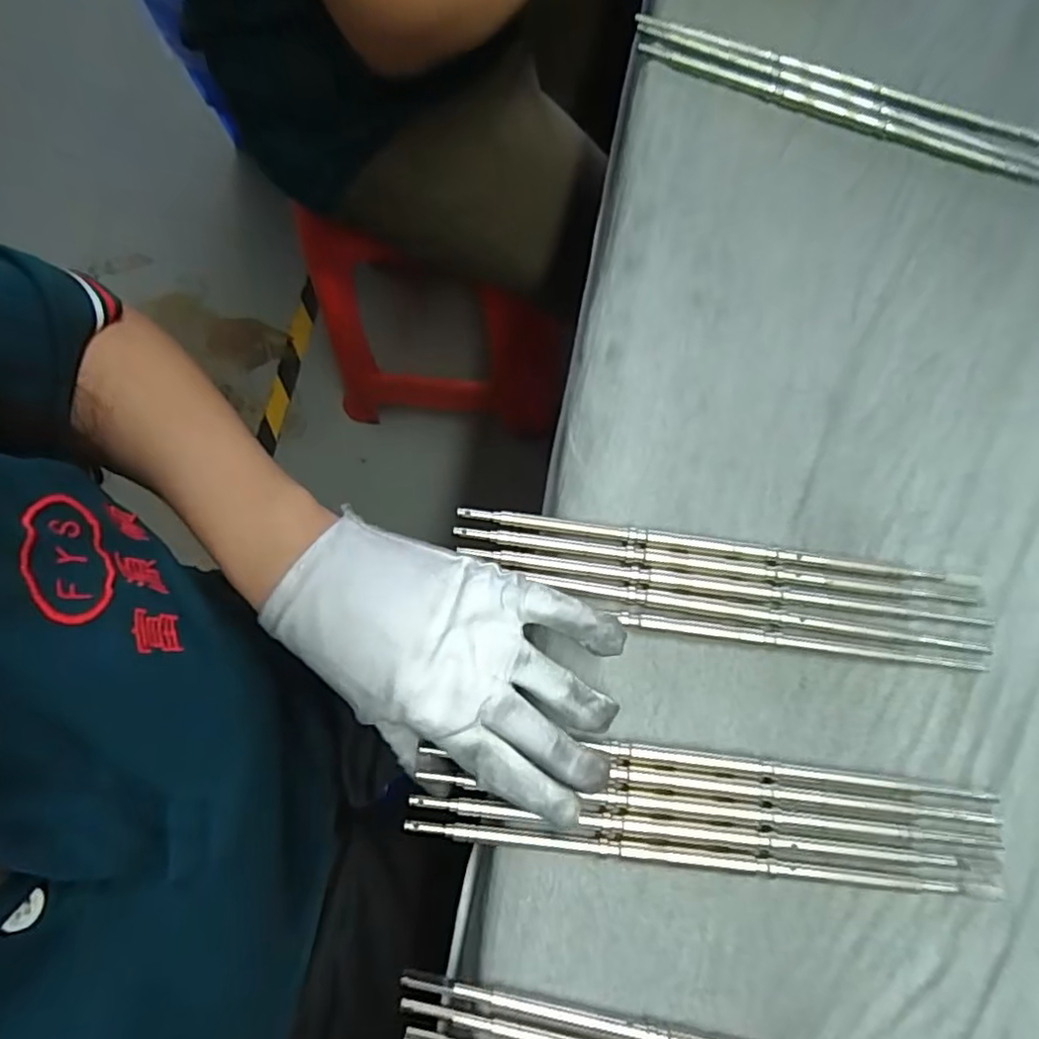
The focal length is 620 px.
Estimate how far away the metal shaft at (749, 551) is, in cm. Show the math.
Endpoints: (457, 516), (981, 590)
Real size ≈ 26.2 cm
Size in the image = √((981 - 457)² + (590 - 516)²) = 529 px
Depth = focal length · real size / size in the image = 620 · 26.2 / 529 = 30.7 cm
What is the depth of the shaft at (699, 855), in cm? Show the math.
Endpoints: (407, 822), (998, 889)
Real size ≈ 26.1 cm
Size in the image = √((998 - 407)² + (889 - 822)²) = 595 px
Depth = focal length · real size / size in the image = 620 · 26.1 / 595 = 27.2 cm
